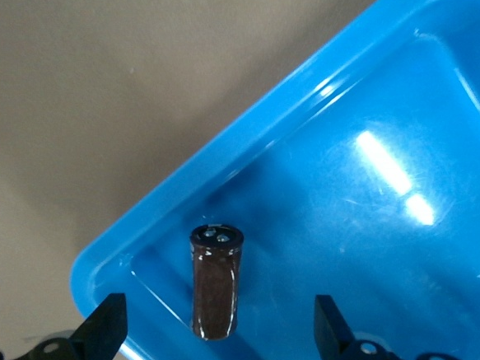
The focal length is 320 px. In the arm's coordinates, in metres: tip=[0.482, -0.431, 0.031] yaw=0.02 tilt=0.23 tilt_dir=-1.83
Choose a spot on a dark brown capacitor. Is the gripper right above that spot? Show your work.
Dark brown capacitor: at (216, 283)
Spot straight below the gripper: (222, 300)
Gap right in the image ≈ -0.004 m
Gap up in the image ≈ 0.011 m
Image right, in the arm's axes = (cos(yaw), sin(yaw)) = (cos(0.02), sin(0.02)) = (1.000, 0.020)
Image up, in the arm's axes = (-sin(yaw), cos(yaw)) = (-0.020, 1.000)
Move = gap right * image right + gap up * image up = -0.004 * (1.000, 0.020) + 0.011 * (-0.020, 1.000) = (-0.004, 0.011) m
Goal = tip + move = (0.482, -0.431) + (-0.004, 0.011) = (0.478, -0.420) m
Distance to move = sqrt((-0.004)^2 + 0.011^2) = 0.012 m
Lined up (within 0.02 m)? 0.012 < 0.02, so yes
